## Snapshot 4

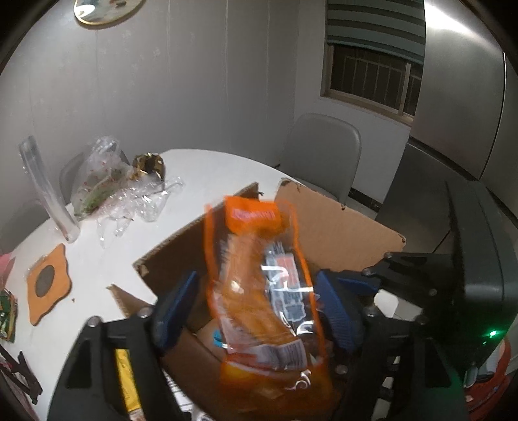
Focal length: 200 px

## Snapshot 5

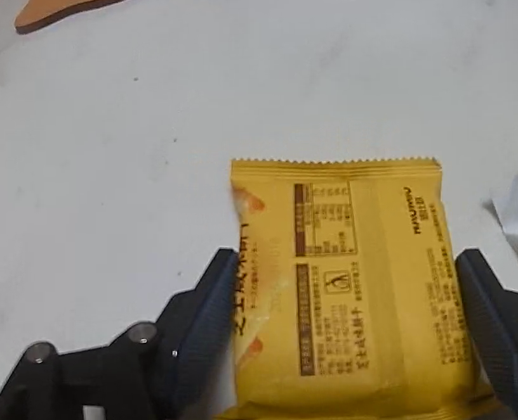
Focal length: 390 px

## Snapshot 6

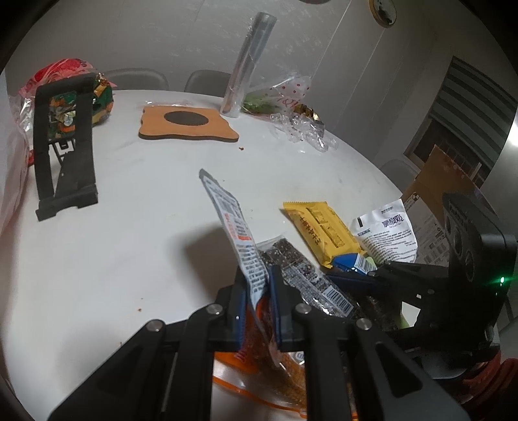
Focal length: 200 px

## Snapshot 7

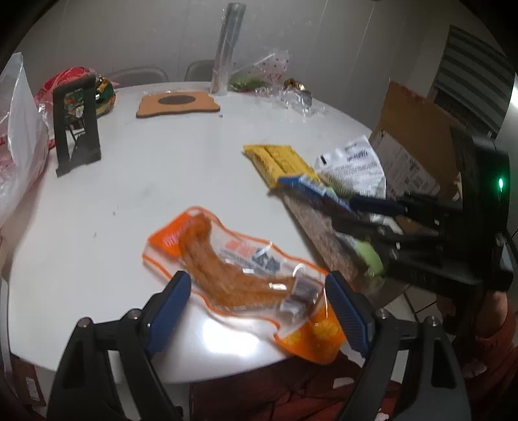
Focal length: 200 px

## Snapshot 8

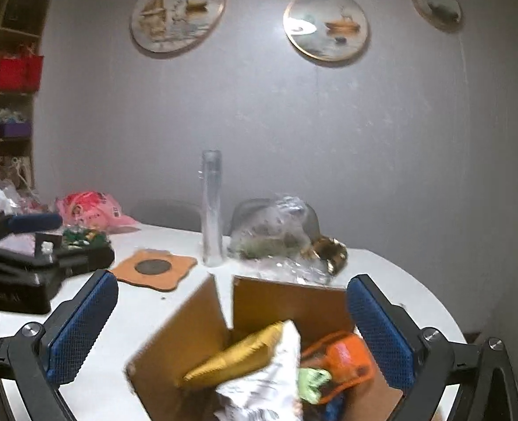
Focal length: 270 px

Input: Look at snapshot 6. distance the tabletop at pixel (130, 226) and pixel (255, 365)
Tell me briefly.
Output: Approximately 15.5 centimetres.
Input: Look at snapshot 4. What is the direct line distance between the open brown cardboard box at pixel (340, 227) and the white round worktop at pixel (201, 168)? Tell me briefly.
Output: 49.6 centimetres or so.
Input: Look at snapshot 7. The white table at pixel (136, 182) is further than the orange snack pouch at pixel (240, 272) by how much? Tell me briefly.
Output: 5.6 centimetres farther.
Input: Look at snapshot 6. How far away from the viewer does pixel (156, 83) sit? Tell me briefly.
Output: 60.5 centimetres, roughly.
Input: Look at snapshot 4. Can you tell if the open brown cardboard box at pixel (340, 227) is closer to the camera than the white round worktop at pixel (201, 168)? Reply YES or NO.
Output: YES
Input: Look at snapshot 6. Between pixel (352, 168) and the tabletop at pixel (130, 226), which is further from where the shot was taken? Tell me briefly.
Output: Pixel (352, 168) sits farther back.
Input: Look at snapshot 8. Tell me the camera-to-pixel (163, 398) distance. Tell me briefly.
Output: I'd say 16.0 centimetres.
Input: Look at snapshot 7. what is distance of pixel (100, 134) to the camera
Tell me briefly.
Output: About 25.4 centimetres from the camera.
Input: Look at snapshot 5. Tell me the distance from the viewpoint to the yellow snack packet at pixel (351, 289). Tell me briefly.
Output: I'd estimate 11.0 centimetres.
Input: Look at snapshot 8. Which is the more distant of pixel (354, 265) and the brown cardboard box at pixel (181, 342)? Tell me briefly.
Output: My answer is pixel (354, 265).
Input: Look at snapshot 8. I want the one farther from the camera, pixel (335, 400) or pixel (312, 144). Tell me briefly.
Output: Farther: pixel (312, 144)
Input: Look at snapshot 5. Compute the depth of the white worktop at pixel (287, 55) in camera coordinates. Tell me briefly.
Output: The camera is 20.6 centimetres from the white worktop at pixel (287, 55).
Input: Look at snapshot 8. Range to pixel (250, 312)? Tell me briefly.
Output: It's about 26.6 centimetres away.
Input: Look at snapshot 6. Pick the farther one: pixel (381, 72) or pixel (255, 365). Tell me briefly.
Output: My answer is pixel (381, 72).
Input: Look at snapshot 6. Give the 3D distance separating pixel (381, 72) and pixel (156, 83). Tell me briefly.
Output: approx 164.8 centimetres
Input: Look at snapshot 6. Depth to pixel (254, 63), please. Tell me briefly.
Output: Roughly 37.6 centimetres.
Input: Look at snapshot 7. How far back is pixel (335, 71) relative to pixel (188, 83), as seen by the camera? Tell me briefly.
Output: It's 50.9 centimetres farther away.
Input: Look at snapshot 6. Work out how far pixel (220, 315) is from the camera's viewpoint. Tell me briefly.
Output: Close to 7.7 centimetres.
